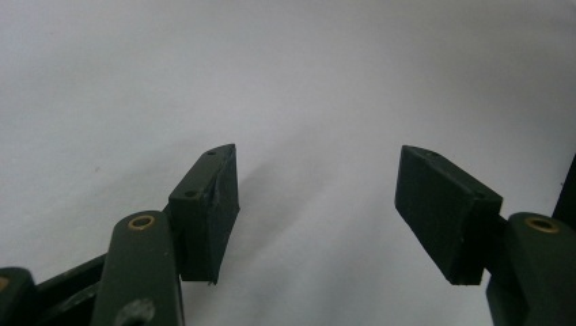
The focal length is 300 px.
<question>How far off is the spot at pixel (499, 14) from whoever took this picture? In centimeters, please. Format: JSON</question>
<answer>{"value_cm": 21.9}</answer>
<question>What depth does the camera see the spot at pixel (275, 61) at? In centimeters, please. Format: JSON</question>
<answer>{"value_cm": 15.4}</answer>
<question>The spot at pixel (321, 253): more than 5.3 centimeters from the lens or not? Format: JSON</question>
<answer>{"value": true}</answer>
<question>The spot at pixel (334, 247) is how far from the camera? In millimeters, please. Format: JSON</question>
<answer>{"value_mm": 131}</answer>
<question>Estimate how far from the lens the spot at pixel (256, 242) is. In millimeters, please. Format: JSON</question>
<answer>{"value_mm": 123}</answer>
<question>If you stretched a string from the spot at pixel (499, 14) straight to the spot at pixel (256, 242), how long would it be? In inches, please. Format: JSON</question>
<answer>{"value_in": 9.6}</answer>
